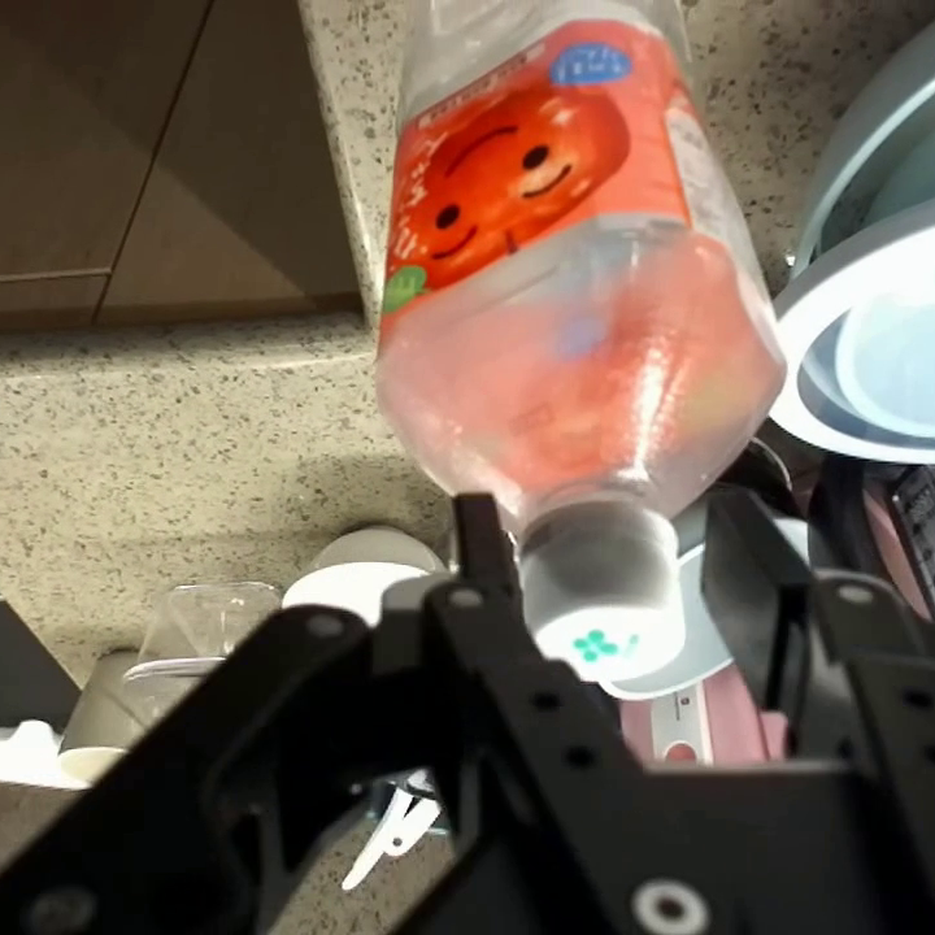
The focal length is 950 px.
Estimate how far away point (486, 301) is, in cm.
20.3
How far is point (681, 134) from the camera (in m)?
0.22
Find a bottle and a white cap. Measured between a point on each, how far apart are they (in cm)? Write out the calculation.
Bottle: at (582, 374), depth: about 19.5 cm
White cap: at (599, 547), depth: about 18.2 cm
Gap across the image: about 3.4 cm
Depth gap = 19.5 - 18.2 = 1.3 cm
Distance = sqrt(gap across the image^2 + depth gap^2) = sqrt(3.4^2 + 1.3^2) = 3.6 cm
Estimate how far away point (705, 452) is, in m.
0.21
